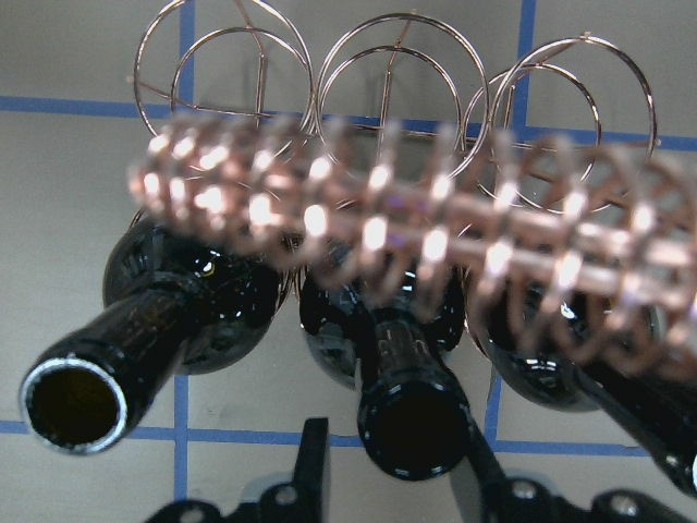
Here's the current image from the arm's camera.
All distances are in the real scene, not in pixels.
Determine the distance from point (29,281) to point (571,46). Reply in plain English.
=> Approximately 422mm.
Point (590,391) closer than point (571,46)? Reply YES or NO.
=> YES.
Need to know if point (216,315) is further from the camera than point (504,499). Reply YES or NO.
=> YES.
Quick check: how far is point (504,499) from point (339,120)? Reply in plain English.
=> Roughly 292mm.
